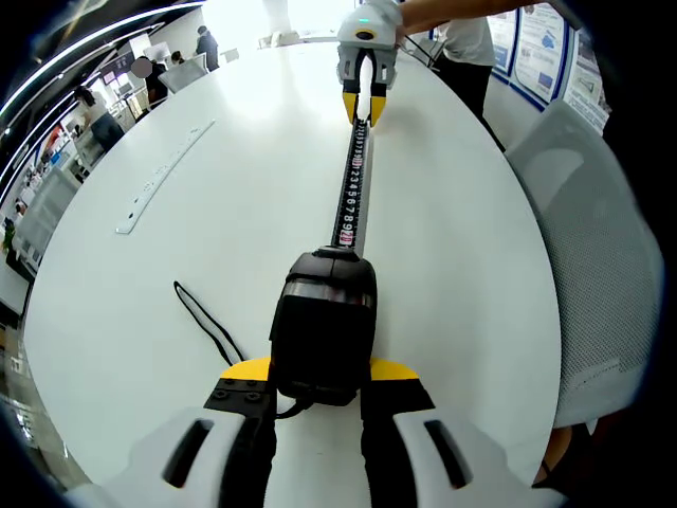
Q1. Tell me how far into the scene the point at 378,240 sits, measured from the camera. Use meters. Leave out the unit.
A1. 0.199

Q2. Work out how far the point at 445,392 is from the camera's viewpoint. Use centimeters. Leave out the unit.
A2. 13.1

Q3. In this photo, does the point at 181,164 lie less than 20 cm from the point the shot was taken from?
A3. No

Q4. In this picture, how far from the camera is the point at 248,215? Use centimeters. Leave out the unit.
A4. 22.0

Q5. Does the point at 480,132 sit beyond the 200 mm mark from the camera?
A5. Yes

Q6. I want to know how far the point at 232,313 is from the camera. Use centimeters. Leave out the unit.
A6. 16.9

